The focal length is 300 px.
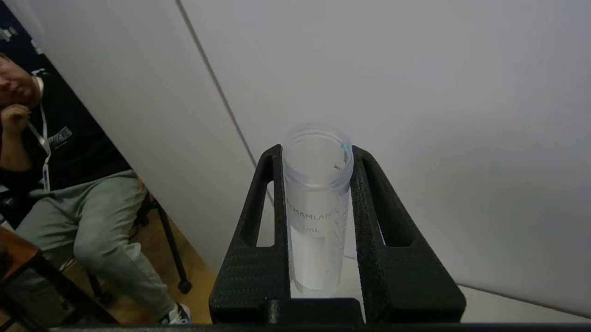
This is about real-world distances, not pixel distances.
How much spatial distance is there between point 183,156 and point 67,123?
0.70m

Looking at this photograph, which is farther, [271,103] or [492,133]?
[271,103]

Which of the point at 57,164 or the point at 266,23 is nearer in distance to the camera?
the point at 266,23

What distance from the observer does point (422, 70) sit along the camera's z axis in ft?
0.75

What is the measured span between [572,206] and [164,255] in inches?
71.30

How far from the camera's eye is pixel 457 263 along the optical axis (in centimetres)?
35.1

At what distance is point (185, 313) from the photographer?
1296 mm

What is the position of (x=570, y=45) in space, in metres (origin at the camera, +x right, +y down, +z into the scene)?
(0.169, -0.072, 0.180)

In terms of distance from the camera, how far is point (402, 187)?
1.047ft

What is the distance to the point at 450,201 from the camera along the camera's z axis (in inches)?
11.78

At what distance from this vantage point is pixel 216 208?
60.8cm

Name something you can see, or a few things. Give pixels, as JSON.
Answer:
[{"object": "seated person", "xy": [46, 161]}]

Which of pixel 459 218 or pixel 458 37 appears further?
pixel 459 218

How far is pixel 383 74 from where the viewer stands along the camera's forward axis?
24.7 centimetres

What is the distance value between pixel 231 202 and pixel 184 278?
114.8cm

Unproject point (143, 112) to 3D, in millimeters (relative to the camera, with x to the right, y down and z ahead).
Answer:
(-248, -86, 493)

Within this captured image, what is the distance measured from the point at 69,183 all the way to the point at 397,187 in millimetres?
1110

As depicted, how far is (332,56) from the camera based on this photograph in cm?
25.7
